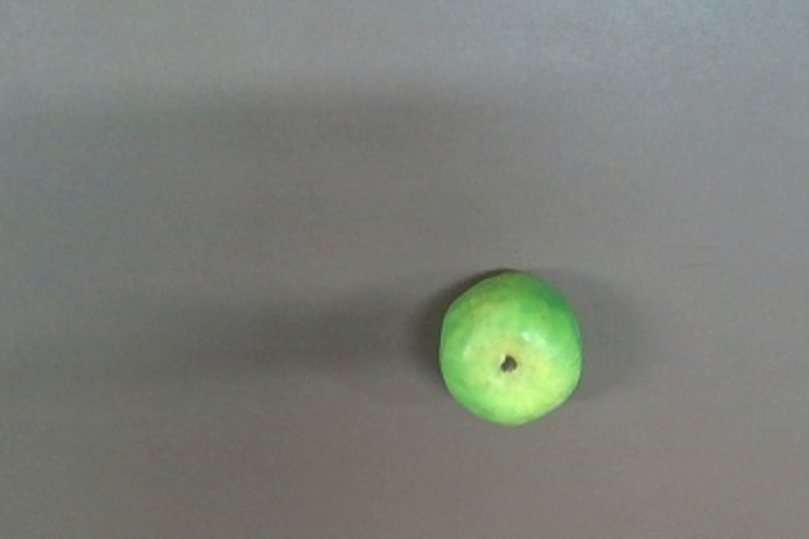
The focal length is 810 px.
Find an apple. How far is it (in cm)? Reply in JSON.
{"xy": [508, 348], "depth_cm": 40.8}
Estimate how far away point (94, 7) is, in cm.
40.5
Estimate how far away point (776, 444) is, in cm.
50.1
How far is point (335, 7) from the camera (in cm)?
40.4
